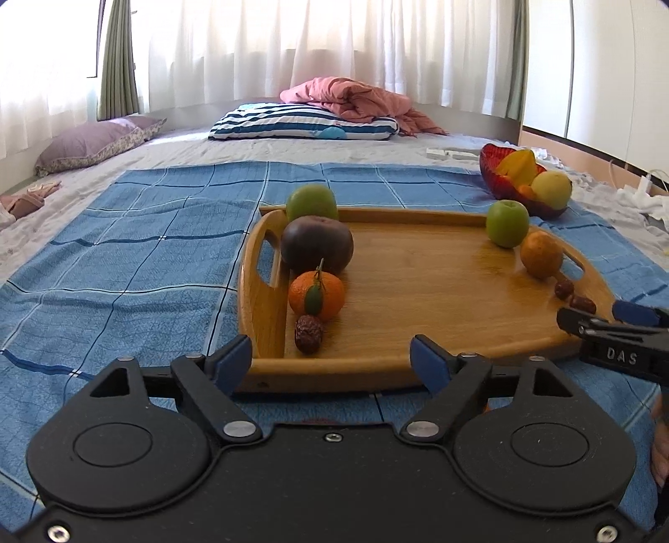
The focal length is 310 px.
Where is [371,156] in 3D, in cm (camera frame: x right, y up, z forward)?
(10.5, 29.0, 81.1)

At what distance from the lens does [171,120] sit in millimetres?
1378

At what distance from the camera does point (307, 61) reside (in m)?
1.347

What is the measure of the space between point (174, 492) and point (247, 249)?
21.6 cm

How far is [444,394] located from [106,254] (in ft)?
1.223

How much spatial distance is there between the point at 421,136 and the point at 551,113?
29.81 inches

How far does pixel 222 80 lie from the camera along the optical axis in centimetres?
132.1

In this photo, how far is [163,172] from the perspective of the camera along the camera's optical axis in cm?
54.0

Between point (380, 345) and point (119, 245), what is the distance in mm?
320

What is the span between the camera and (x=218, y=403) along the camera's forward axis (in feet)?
0.223

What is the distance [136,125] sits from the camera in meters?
1.144

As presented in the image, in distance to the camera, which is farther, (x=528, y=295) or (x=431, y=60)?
(x=431, y=60)

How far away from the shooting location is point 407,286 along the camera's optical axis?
269mm

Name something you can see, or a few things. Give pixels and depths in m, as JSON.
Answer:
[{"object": "tangerine", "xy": [317, 294], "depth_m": 0.207}, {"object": "wooden tray", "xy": [422, 301], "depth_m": 0.251}, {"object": "dark plum", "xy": [317, 249], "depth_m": 0.253}, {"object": "dried date", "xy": [308, 333], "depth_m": 0.190}, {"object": "pink blanket", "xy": [356, 100], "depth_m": 1.018}, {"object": "green apple", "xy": [312, 203], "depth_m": 0.308}]

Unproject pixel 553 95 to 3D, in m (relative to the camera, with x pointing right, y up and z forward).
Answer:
(1.114, 0.850, 1.112)

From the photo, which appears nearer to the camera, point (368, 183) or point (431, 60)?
point (368, 183)

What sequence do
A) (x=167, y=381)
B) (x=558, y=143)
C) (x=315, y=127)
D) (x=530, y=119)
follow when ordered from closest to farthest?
(x=167, y=381), (x=315, y=127), (x=558, y=143), (x=530, y=119)

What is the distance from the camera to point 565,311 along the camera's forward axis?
17.8cm
